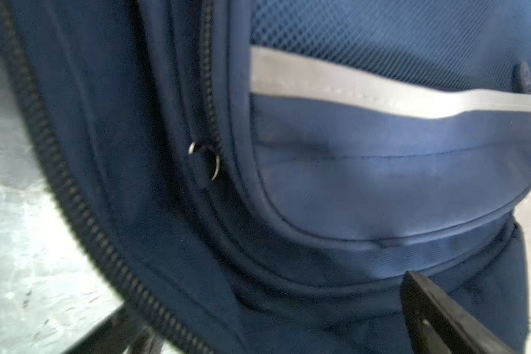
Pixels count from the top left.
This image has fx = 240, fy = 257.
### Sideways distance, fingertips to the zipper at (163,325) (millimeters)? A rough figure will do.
left: 33 millimeters

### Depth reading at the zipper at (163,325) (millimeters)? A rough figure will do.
64 millimeters

